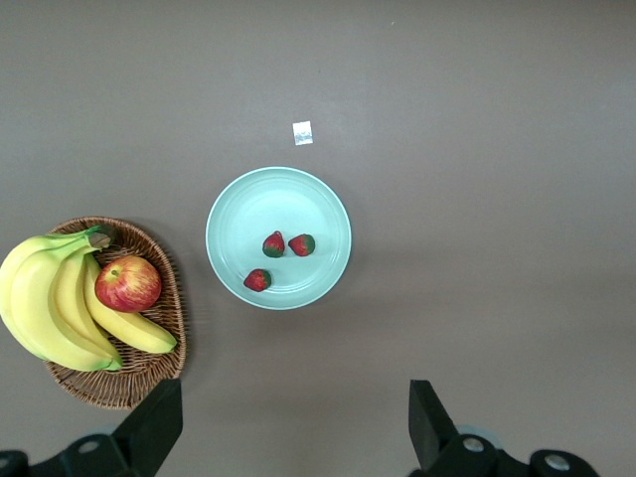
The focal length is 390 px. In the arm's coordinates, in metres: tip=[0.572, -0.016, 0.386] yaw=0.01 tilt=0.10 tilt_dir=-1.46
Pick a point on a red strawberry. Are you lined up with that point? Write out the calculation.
Red strawberry: at (259, 278)
Where the gripper would land: (310, 238)
Gap right in the picture: about -0.071 m
Gap up in the picture: about -0.053 m
Picture right, in the arm's axes = (cos(yaw), sin(yaw)) = (cos(0.01), sin(0.01)) = (1.000, 0.010)
Picture up, in the arm's axes = (-sin(yaw), cos(yaw)) = (-0.010, 1.000)
Move = gap right * picture right + gap up * picture up = -0.071 * (1.000, 0.010) + (-0.053) * (-0.010, 1.000) = (-0.070, -0.054) m
Target = tip + move = (0.572, -0.016) + (-0.070, -0.054) = (0.502, -0.070) m
Distance to move = sqrt((-0.070)^2 + (-0.054)^2) = 0.088 m
Lined up (within 0.02 m)? 0.088 >= 0.02, so no
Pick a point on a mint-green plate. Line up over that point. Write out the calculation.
Mint-green plate: at (270, 199)
Where the gripper would land: (310, 238)
Gap right in the picture: about -0.053 m
Gap up in the picture: about 0.053 m
Picture right, in the arm's axes = (cos(yaw), sin(yaw)) = (cos(0.01), sin(0.01)) = (1.000, 0.010)
Picture up, in the arm's axes = (-sin(yaw), cos(yaw)) = (-0.010, 1.000)
Move = gap right * picture right + gap up * picture up = -0.053 * (1.000, 0.010) + 0.053 * (-0.010, 1.000) = (-0.054, 0.052) m
Target = tip + move = (0.572, -0.016) + (-0.054, 0.052) = (0.518, 0.036) m
Distance to move = sqrt((-0.054)^2 + 0.052^2) = 0.075 m
Lined up before the move (within 0.02 m)? 0.075 >= 0.02, so no
